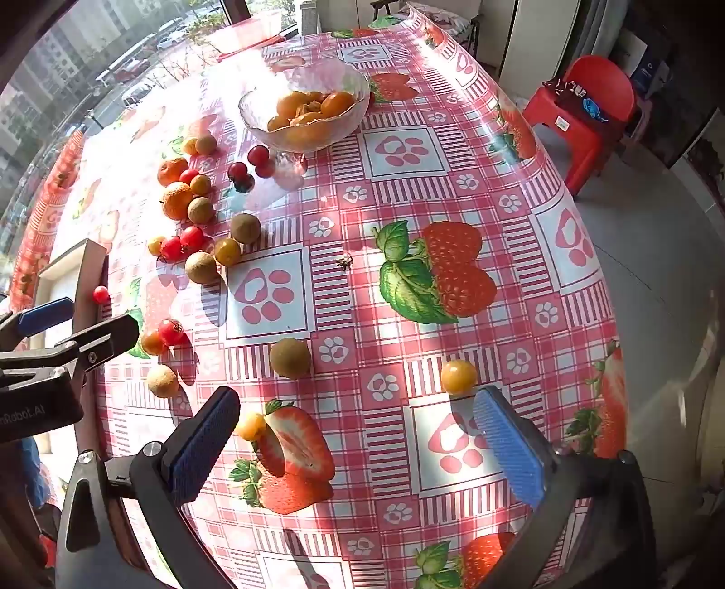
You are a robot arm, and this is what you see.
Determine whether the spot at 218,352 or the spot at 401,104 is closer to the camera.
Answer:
The spot at 218,352 is closer.
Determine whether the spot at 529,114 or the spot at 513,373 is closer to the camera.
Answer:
The spot at 513,373 is closer.
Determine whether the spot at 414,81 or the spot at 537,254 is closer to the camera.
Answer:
The spot at 537,254 is closer.
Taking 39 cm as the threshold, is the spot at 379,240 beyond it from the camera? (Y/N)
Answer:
N
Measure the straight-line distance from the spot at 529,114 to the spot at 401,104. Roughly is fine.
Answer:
It comes to 90 cm.
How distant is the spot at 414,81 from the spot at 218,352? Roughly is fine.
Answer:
It's about 35 cm.
